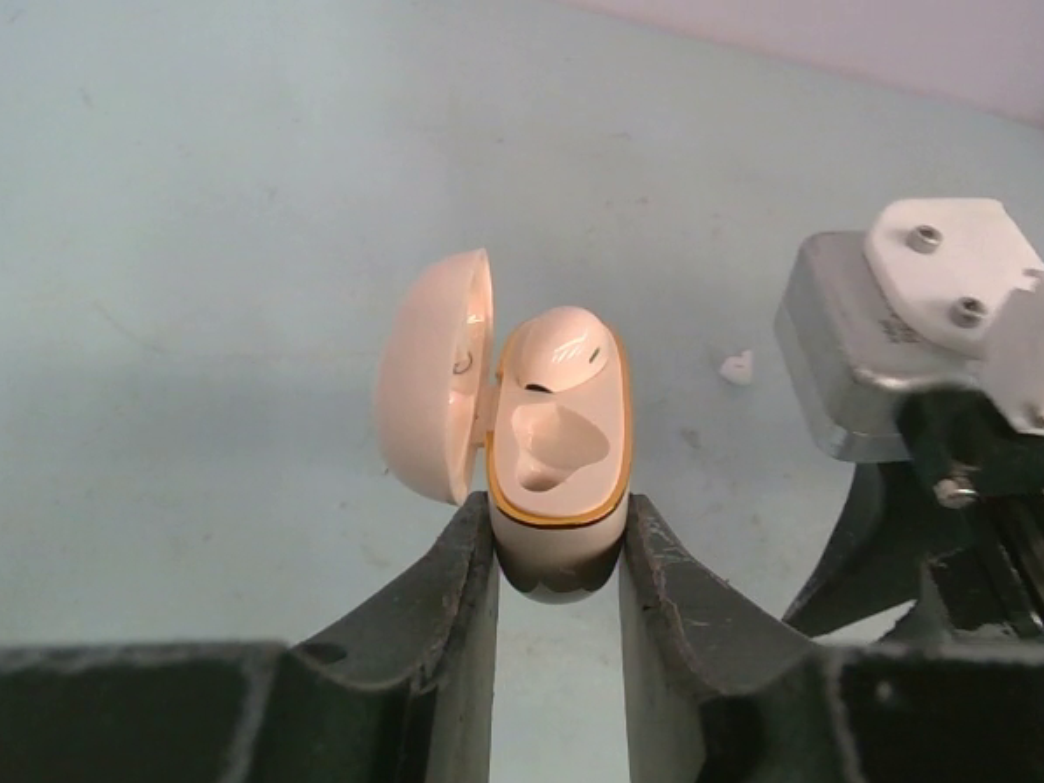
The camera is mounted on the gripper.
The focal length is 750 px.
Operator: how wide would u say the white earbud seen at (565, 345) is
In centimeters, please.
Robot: 1.8 cm.
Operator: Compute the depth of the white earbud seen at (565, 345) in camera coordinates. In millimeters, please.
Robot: 126 mm.
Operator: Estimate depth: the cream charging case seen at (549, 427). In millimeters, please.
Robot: 122 mm.
